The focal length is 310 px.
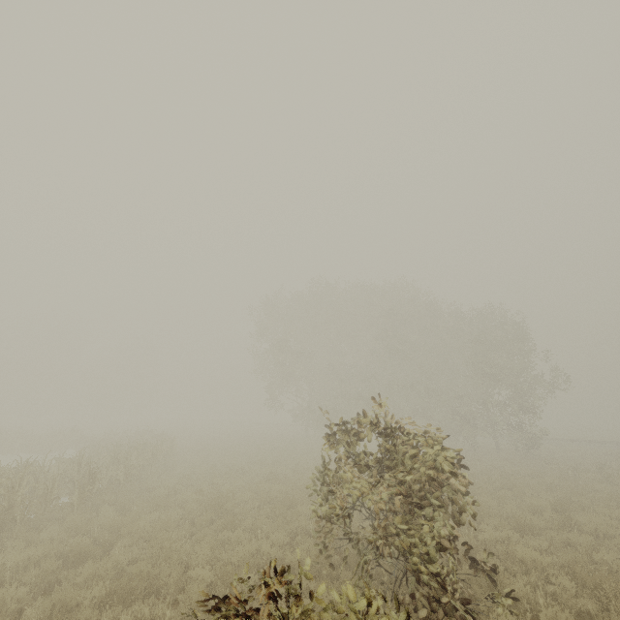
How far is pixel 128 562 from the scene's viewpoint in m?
7.63

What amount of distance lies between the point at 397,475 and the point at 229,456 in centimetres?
1916

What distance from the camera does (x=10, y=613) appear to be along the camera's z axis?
563 centimetres

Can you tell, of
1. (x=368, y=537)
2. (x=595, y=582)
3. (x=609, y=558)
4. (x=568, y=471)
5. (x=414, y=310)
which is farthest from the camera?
(x=414, y=310)

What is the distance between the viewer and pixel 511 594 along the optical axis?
19.2 feet

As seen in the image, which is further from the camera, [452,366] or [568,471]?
[452,366]

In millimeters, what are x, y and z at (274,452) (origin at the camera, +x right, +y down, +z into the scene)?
(-2784, 11250, 24406)

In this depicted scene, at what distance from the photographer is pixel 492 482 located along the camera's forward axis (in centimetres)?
1482

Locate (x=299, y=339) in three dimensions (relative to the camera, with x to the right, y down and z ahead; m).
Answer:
(-1.11, 3.23, 33.94)

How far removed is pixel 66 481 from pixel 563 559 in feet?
54.4

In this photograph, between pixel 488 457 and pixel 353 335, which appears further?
pixel 353 335

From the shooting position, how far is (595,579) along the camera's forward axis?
621 cm

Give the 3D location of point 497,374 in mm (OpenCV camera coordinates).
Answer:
(14361, 4936, 23750)

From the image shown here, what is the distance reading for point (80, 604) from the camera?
5.71 m

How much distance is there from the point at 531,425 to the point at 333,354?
2098cm

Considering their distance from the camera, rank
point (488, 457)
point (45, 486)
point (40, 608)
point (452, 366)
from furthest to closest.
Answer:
point (452, 366), point (488, 457), point (45, 486), point (40, 608)

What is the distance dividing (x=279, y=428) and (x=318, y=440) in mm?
19695

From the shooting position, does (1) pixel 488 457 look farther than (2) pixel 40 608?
Yes

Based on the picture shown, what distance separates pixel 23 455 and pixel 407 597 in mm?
33951
